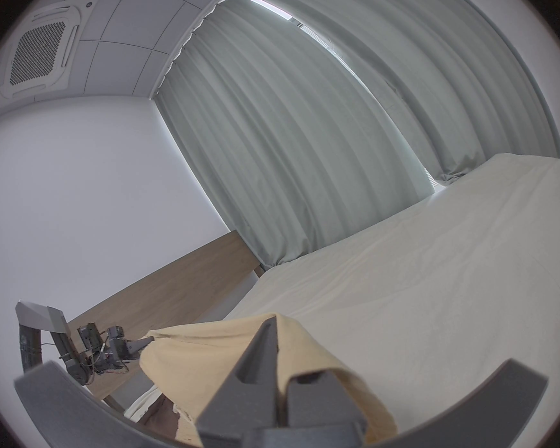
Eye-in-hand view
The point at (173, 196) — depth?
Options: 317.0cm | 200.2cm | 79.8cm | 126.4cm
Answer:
126.4cm
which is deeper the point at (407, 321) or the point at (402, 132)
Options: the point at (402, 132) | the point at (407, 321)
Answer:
the point at (402, 132)
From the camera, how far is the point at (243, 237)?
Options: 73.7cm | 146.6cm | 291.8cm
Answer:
146.6cm
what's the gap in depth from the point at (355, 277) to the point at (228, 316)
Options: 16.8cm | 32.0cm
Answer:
32.0cm
